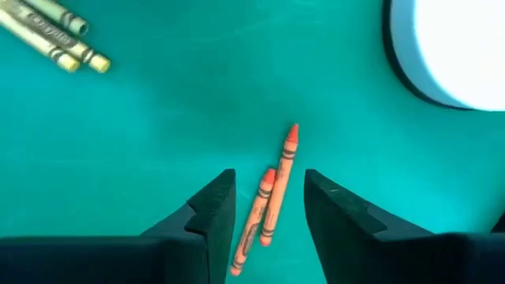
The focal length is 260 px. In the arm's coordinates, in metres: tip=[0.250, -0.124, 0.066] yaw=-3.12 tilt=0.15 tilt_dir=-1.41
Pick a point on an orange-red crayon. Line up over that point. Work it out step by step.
Orange-red crayon: pixel (292, 141)
Spot straight below the gripper: (268, 145)
Error right in the picture ~ 0.016 m
Error up in the picture ~ 0.004 m
Picture right, in the arm's axes = (cos(yaw), sin(yaw)) = (cos(-3.12), sin(-3.12)) = (-1.000, -0.022)
Picture up, in the arm's axes = (-sin(yaw), cos(yaw)) = (0.022, -1.000)
Move = error right * picture right + error up * picture up = 0.016 * (-1.000, -0.022) + 0.004 * (0.022, -1.000) = (-0.016, -0.004) m
Target = tip + move = (0.250, -0.124) + (-0.016, -0.004) = (0.234, -0.128) m
Distance to move = sqrt((-0.016)**2 + (-0.004)**2) = 0.016 m
Already lined up (within 0.02 m)? 0.016 < 0.02, so yes
